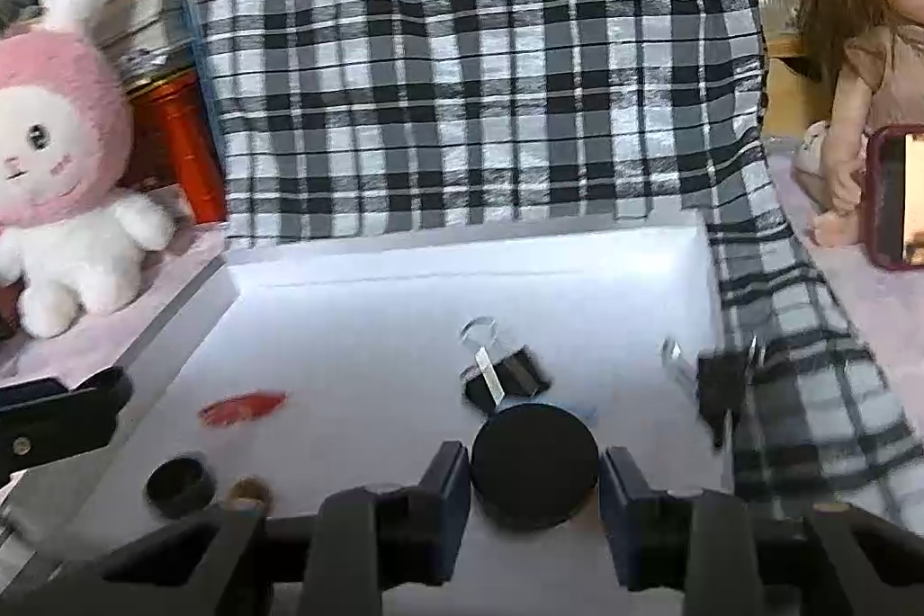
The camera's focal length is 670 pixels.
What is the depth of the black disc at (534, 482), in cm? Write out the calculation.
Real size ≈ 3.0 cm
Endpoints: (534, 401), (534, 532)
Size in pixels = 532 − 401 = 131 px
Depth = focal length × real size ÷ size in pixels = 670 × 3.0 ÷ 131 = 15.3 cm
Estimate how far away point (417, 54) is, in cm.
43.2
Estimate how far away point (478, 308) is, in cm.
35.7
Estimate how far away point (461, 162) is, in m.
0.450
